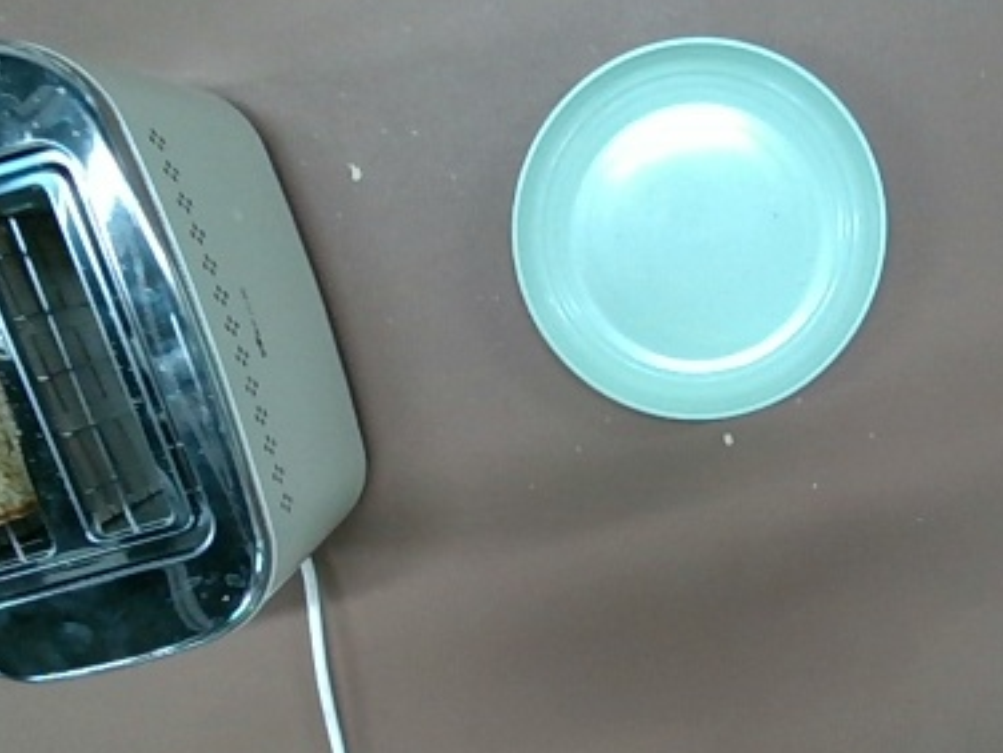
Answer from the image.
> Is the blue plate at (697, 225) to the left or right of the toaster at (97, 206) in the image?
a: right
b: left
a
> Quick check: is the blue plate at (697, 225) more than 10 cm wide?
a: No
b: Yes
b
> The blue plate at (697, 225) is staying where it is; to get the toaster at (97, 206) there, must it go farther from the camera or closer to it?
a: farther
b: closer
a
